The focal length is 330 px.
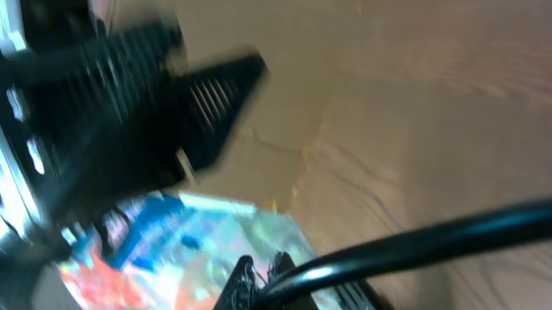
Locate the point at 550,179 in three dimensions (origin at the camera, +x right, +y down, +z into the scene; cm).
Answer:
(31.6, 2.8, 39.6)

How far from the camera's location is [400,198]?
607 mm

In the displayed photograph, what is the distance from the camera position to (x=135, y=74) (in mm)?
107

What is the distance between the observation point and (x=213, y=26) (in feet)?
2.644

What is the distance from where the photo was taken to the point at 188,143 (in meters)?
0.195

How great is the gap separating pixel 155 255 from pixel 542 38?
0.998m

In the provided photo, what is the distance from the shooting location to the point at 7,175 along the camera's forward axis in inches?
4.36

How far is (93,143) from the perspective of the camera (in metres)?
0.112

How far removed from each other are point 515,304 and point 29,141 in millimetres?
502

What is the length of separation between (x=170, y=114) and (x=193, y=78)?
1.07 inches

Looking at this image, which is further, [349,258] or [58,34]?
[58,34]

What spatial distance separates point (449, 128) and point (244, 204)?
0.614 metres

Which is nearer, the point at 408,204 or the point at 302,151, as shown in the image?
the point at 408,204

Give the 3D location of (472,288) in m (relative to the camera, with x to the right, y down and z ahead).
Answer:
(0.261, 0.178, 0.450)

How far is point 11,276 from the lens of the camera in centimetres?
20.8

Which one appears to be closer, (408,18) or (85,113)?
(85,113)

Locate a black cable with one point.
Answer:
[412,244]

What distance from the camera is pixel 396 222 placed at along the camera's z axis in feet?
1.977
